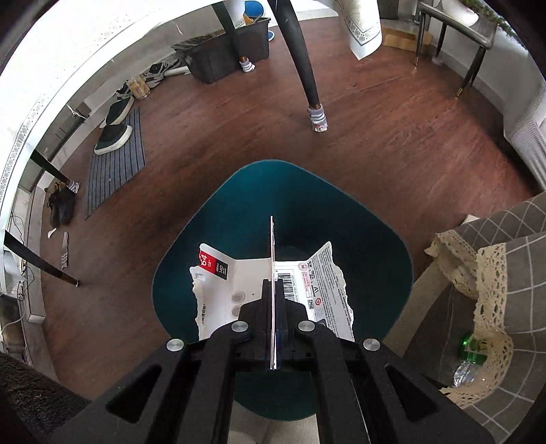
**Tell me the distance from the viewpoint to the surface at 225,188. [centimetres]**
22.2 centimetres

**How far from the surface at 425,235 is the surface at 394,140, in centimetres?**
31.3 centimetres

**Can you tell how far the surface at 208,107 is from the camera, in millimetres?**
700 millimetres

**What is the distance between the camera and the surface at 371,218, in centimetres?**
18.8 centimetres

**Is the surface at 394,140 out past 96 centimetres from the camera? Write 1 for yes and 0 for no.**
0

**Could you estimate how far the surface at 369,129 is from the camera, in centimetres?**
55.9 centimetres

